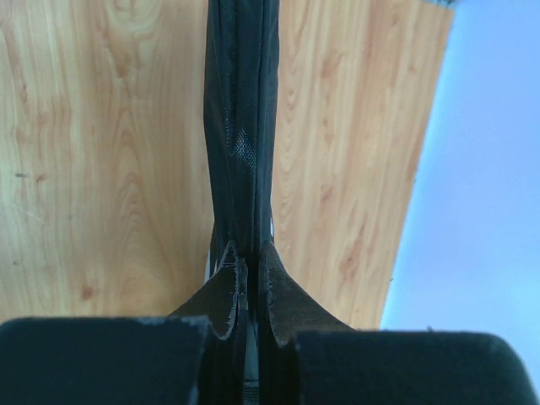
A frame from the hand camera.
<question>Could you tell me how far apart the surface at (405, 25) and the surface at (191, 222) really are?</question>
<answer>42 centimeters</answer>
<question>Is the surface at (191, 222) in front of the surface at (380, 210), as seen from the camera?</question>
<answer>Yes.</answer>
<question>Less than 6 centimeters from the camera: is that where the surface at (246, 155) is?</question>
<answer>No.</answer>
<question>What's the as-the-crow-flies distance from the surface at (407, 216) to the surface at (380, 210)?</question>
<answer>Roughly 10 centimeters.</answer>
